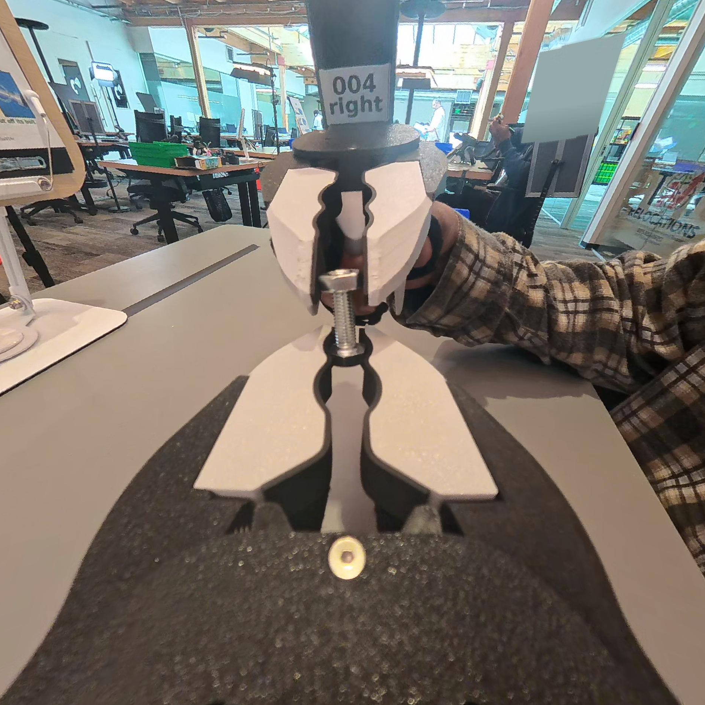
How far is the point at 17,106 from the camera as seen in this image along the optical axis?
0.293 metres

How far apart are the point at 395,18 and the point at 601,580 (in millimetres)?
222

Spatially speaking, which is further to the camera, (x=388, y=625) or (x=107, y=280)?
(x=107, y=280)

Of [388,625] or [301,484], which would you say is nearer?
[388,625]

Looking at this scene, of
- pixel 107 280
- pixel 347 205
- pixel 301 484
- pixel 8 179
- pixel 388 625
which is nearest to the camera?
pixel 388 625

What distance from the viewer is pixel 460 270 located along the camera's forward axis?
0.248 metres

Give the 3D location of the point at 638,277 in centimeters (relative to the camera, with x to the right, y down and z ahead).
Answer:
(28.7, -7.6, 30.3)

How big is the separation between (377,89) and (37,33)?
8184mm

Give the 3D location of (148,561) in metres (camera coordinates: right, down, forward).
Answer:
(-0.035, 0.036, 0.052)

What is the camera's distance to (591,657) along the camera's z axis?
0.133 feet

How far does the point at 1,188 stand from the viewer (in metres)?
0.273

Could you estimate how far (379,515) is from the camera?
209mm

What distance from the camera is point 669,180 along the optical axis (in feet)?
9.226

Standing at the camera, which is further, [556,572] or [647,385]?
[647,385]

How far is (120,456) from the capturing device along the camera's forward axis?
23.4 centimetres

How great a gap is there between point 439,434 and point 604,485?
25.3 centimetres

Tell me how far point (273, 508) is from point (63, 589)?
0.207m

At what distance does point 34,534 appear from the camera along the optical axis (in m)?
0.187

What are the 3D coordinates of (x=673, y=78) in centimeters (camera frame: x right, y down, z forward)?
(284.9, -243.6, 267.4)

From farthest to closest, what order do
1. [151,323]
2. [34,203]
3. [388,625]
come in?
[34,203]
[151,323]
[388,625]

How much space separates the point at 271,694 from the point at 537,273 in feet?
1.149

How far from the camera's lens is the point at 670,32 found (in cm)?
336.6

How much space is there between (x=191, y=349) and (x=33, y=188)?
212 millimetres
